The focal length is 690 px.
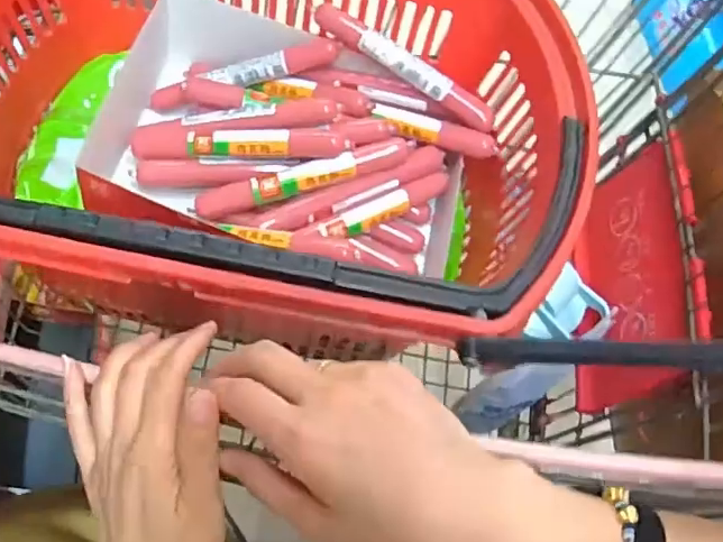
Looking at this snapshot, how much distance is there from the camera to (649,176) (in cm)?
58.2

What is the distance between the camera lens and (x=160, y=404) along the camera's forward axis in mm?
322

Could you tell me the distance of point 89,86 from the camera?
0.590 metres

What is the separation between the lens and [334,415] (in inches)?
11.07

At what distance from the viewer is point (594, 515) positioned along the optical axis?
292 mm

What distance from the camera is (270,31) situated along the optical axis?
1.859 feet

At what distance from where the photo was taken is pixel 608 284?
604 mm

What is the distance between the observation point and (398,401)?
0.981 feet
